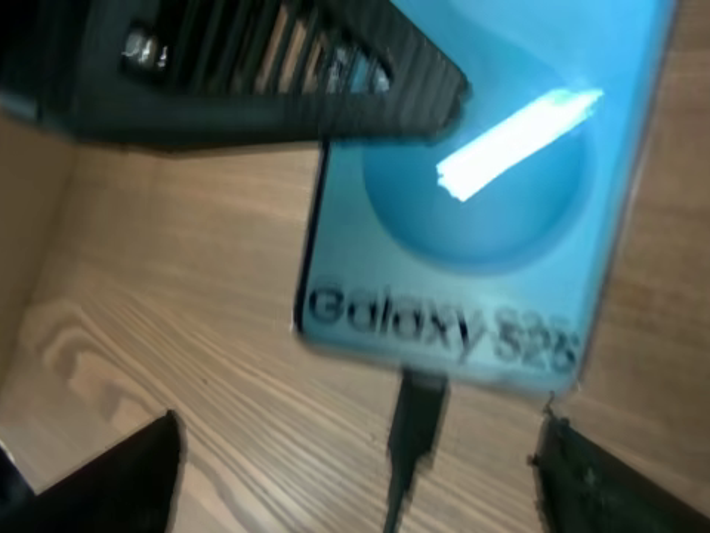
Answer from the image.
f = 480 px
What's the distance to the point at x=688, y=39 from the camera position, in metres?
0.283 m

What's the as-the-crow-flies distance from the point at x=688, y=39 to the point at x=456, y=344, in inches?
11.5 in

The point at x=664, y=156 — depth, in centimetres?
27.7 cm

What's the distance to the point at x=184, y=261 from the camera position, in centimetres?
52.9 cm

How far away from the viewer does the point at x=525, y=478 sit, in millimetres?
282 mm

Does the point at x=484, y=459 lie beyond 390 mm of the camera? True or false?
False

